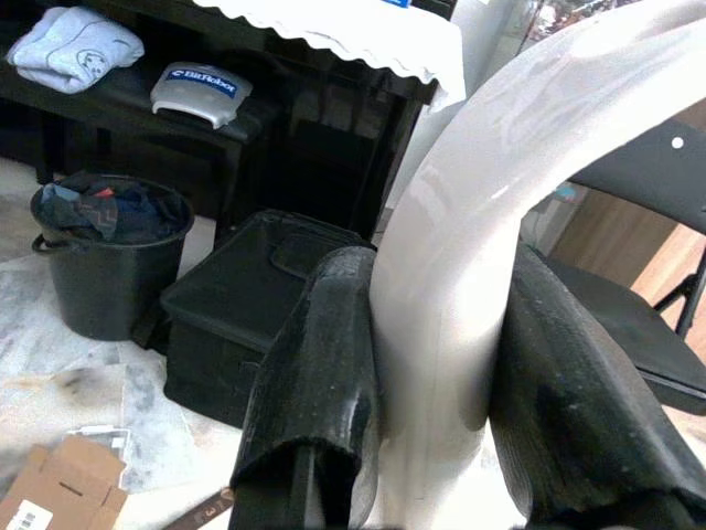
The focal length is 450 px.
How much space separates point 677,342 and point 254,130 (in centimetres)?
93.6

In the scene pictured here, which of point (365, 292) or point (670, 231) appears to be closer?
point (365, 292)

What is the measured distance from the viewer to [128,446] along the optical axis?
2.561 ft

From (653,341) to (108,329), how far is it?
1.063 meters

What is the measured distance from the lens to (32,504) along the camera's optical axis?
0.643m

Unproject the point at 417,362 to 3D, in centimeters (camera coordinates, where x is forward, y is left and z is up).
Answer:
(6.5, -0.9, -1.5)

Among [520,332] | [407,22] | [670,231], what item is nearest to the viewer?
[520,332]

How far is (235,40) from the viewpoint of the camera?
0.901 m

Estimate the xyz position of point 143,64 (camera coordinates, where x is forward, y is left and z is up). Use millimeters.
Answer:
(996, 474, 426)

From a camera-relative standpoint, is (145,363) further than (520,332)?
Yes

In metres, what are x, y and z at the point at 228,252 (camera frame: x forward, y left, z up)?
(0.924, 0.262, 0.007)

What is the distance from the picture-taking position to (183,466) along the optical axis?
78.1 centimetres

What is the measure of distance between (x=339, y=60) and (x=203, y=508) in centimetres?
85.7

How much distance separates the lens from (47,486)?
2.097ft

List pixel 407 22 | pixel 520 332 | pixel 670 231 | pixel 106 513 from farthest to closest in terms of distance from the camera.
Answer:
pixel 670 231
pixel 407 22
pixel 106 513
pixel 520 332

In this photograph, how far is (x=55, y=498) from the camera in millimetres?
641

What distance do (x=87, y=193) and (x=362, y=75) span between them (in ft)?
1.974

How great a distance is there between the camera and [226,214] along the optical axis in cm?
101.0

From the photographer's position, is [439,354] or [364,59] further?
[364,59]

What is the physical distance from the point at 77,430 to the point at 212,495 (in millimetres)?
265

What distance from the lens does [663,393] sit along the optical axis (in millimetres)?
729

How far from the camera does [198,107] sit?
0.874 metres

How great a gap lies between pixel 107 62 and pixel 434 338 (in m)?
1.070
